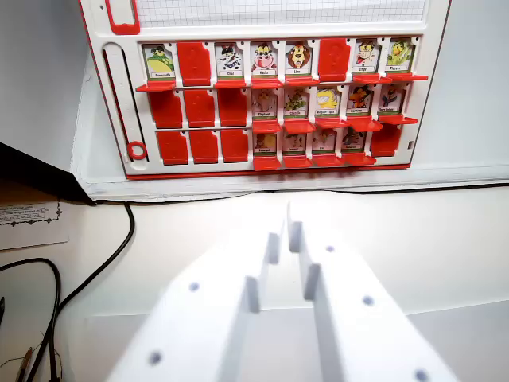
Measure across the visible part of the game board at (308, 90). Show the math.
Actual size ≈ 31.1 cm
Opposite edges: (102, 90), (429, 90)
Size in pixels = 429 − 102 = 327 px
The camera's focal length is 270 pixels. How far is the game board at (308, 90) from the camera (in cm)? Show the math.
Depth = focal length × actual size ÷ size in pixels = 270 × 31.1 ÷ 327 = 25.7 cm
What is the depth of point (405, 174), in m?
0.314
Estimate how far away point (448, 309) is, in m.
0.270
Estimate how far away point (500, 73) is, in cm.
28.8
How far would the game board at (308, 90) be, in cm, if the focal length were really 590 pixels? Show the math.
Depth = focal length × actual size ÷ size in pixels = 590 × 31.1 ÷ 327 = 56.1 cm
